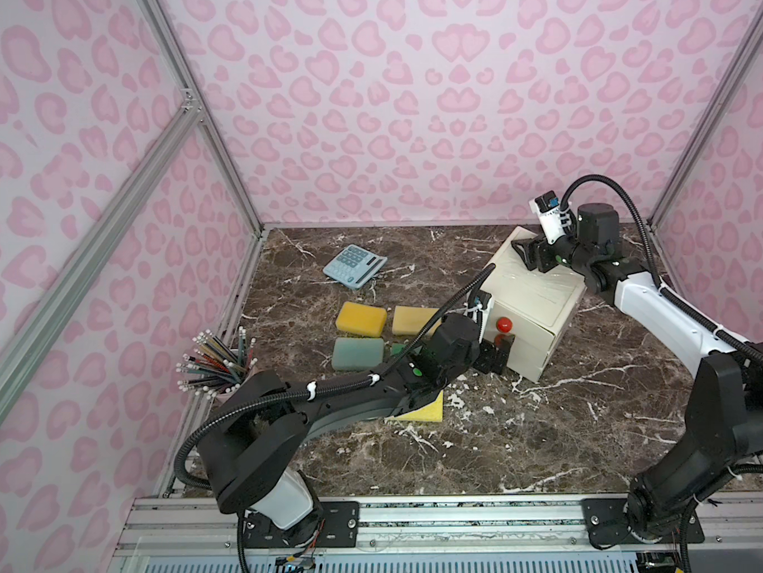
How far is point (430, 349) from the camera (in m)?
0.645
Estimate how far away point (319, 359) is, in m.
0.966
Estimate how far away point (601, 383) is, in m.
0.926
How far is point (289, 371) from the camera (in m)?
0.947
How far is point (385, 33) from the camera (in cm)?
88.2
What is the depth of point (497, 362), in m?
0.750
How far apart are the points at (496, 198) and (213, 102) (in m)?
0.756
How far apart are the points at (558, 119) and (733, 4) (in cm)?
38.6
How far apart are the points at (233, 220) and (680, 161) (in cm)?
121.9
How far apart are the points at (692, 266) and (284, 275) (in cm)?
109.7
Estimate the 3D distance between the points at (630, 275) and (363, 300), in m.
0.649
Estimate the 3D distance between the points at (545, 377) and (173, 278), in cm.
84.7
